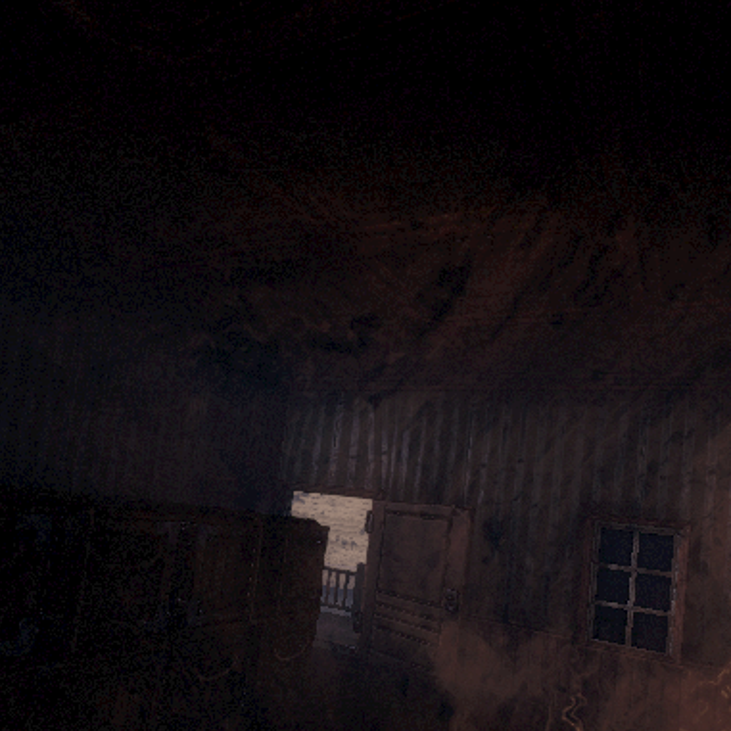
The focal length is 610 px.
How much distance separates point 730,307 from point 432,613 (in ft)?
14.5

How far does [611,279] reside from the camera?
5018 millimetres

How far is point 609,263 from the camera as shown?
4764mm

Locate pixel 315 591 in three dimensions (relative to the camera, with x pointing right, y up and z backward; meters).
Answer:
(-0.51, -2.28, -5.90)

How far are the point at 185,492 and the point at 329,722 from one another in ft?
11.1

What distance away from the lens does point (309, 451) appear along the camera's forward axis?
30.1 ft

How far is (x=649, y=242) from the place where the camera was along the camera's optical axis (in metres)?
4.41

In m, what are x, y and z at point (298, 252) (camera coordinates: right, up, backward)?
(-0.56, 0.87, -5.03)

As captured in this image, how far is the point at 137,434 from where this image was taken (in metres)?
6.80

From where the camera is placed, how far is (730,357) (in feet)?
21.7

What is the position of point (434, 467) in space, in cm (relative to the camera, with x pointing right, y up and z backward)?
(90, -140, -828)

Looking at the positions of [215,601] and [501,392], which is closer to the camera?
[215,601]

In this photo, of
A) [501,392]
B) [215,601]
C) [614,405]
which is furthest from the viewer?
[501,392]

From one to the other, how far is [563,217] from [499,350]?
3034mm

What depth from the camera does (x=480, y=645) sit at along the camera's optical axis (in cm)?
734

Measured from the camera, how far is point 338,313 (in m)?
6.40

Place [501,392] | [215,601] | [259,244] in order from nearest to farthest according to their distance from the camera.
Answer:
[215,601] < [259,244] < [501,392]

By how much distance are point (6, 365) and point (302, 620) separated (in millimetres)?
3686

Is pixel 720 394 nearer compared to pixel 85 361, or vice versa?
pixel 85 361

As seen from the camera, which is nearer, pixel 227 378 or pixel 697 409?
pixel 697 409

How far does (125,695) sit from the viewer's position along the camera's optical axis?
3.65 metres

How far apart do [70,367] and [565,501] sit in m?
5.80

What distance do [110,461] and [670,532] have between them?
622 centimetres
